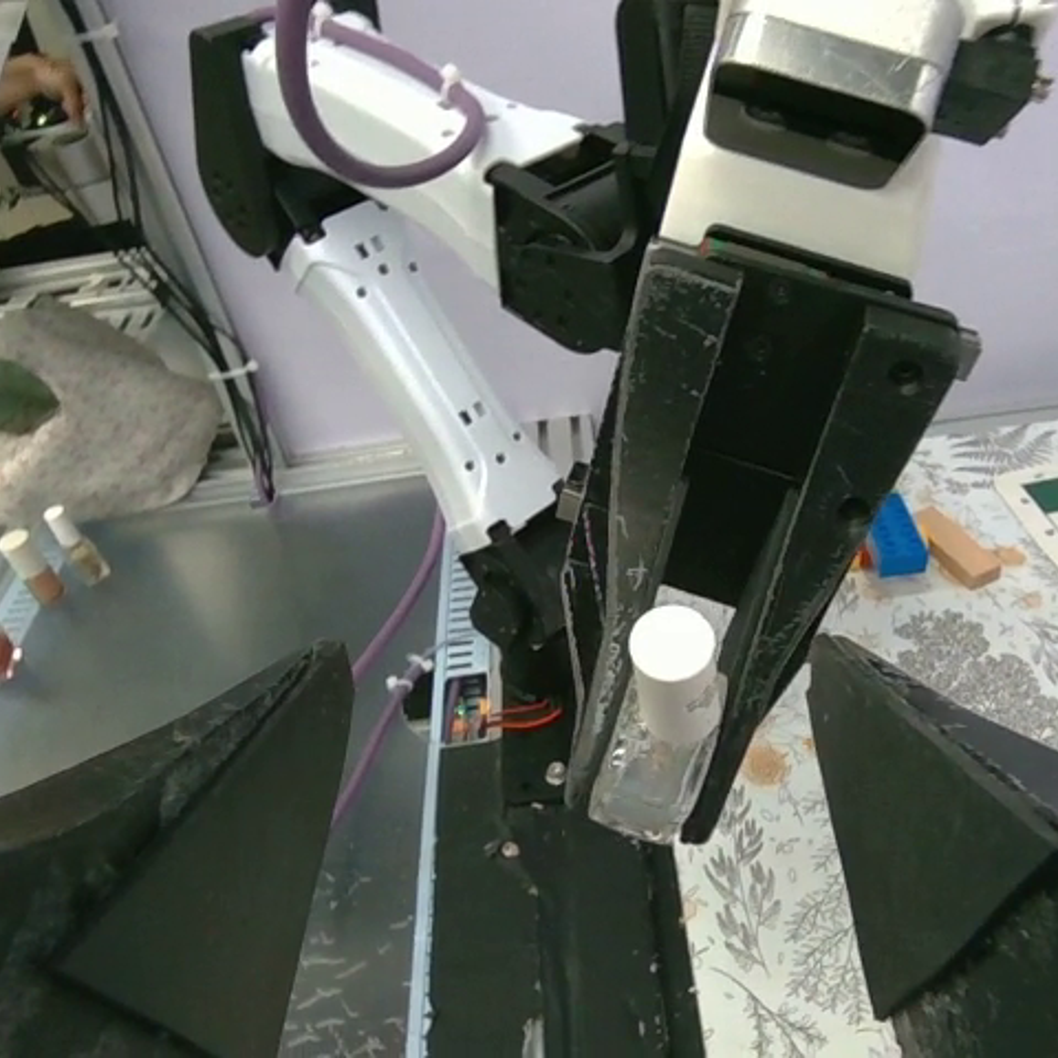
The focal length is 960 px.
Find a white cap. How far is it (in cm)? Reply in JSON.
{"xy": [673, 638], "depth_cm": 17.2}
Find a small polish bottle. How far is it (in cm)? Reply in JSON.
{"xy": [18, 549], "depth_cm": 72.8}
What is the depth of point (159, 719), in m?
0.663
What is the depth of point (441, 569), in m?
0.745
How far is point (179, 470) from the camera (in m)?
0.857
